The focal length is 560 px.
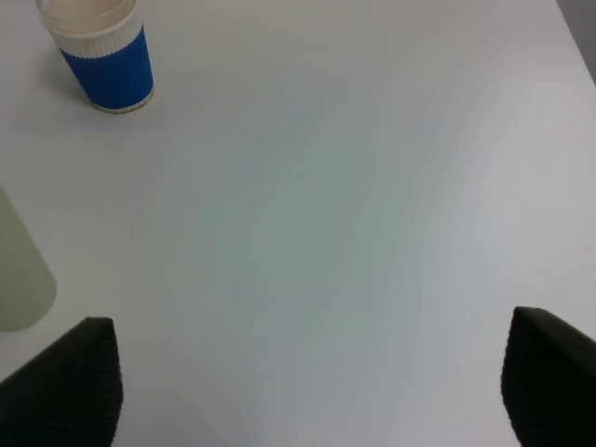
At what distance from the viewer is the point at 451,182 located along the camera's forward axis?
1.430ft

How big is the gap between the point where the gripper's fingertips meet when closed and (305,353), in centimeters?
24.2

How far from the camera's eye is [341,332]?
0.364 m

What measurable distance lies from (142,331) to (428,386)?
0.185 metres

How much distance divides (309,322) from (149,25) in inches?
14.20

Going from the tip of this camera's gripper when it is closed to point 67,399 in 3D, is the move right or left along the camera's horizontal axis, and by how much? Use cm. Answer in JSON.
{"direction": "left", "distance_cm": 4.2}

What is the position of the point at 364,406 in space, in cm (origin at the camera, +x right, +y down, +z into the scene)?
(4.1, 10.7, 33.6)

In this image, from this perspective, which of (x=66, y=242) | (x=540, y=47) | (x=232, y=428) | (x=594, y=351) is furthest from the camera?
(x=540, y=47)

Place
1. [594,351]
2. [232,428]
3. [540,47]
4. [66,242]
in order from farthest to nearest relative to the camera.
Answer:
[540,47] → [66,242] → [232,428] → [594,351]

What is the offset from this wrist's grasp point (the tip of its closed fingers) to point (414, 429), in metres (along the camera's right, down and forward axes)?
(0.064, 0.087, 0.208)

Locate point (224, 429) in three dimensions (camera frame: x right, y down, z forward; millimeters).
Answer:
(-42, 119, 331)

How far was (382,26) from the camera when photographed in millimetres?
555

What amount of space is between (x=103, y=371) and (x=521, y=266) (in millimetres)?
341

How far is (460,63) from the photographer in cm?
51.9

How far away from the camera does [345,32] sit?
55.1cm

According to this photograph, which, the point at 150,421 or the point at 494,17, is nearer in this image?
the point at 150,421

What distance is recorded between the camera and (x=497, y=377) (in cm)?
34.5

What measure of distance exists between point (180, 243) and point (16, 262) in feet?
0.360

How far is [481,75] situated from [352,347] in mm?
291

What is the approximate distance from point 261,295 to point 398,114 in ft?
0.680

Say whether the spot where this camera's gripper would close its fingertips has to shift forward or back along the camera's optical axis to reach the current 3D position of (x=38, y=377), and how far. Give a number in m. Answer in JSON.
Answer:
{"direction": "back", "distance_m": 0.030}

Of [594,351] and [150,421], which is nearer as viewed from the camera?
[594,351]

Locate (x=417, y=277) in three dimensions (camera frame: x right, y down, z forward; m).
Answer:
(0.084, 0.034, 0.387)

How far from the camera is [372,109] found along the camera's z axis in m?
0.487

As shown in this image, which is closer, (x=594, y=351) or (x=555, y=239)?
(x=594, y=351)

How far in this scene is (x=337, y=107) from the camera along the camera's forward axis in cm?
48.8

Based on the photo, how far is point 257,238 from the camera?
0.409m
